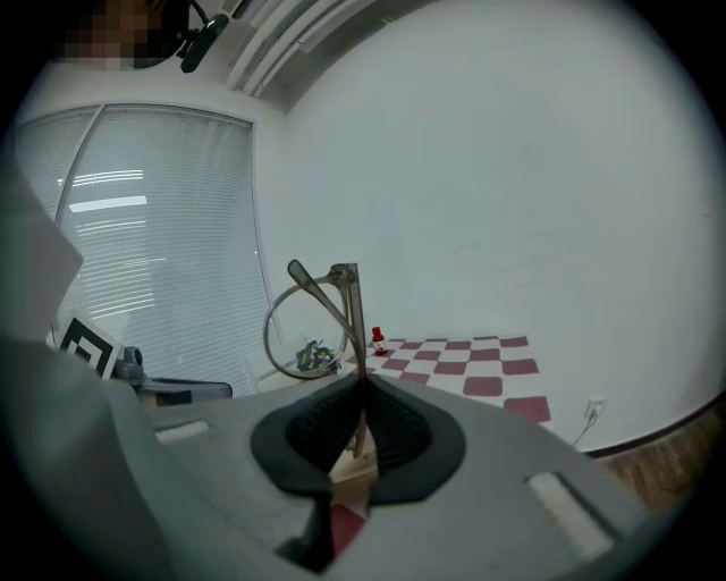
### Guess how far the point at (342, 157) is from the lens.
Looks like 71.4 centimetres.

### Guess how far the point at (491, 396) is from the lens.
Looks like 26.2 centimetres.

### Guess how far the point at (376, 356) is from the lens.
Looks like 61.4 centimetres.

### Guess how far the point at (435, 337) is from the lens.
Looks like 63.3 centimetres.

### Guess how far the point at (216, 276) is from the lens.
Looks like 65.7 centimetres.

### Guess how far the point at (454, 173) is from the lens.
Looks like 48.0 centimetres.

